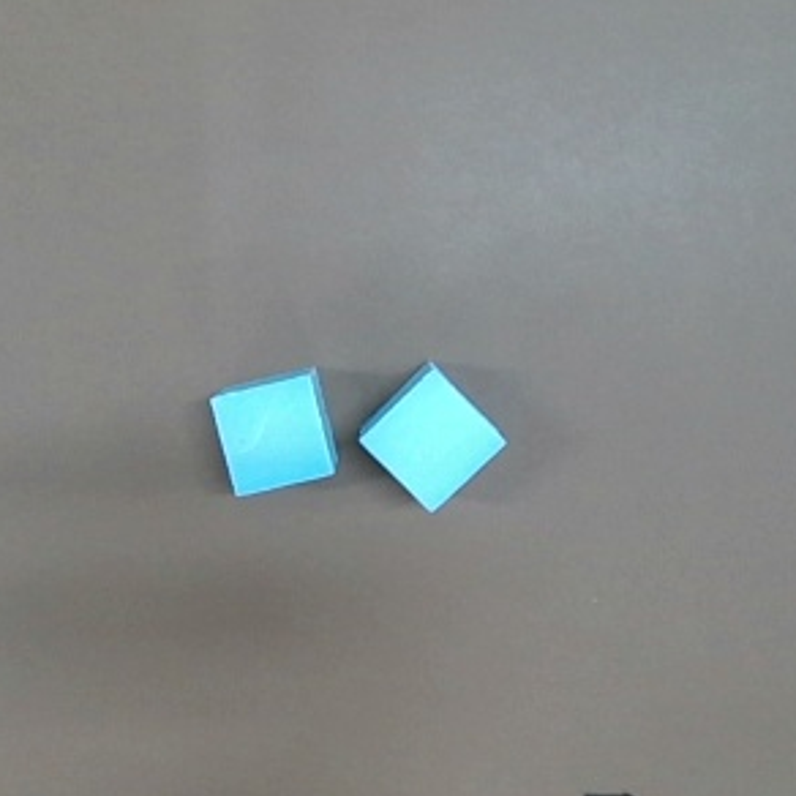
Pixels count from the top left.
the light blue block at (x=429, y=434) width, estimated (centimeters): 6
